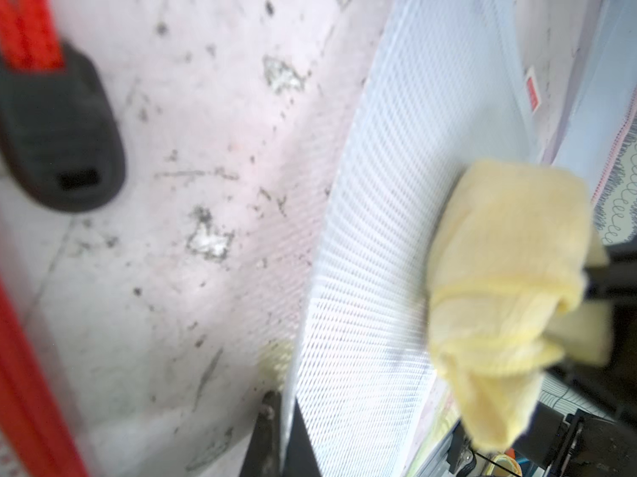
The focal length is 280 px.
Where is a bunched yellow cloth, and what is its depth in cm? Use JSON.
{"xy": [503, 280], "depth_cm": 10.1}
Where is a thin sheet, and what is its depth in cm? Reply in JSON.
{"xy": [384, 263], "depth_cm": 10.7}
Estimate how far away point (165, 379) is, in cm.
6.5
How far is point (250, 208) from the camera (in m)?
0.066
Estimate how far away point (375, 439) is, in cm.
15.4
